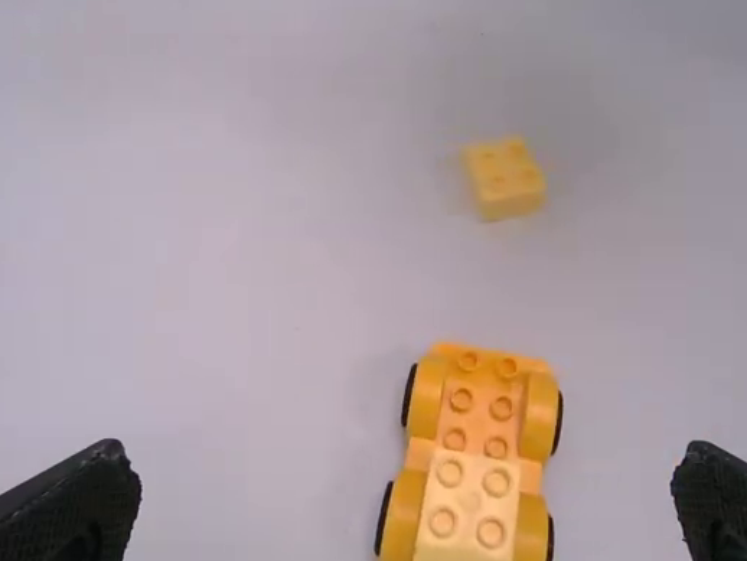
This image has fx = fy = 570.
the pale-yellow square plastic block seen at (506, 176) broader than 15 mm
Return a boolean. True
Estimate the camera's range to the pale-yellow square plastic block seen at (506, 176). 28.0 cm
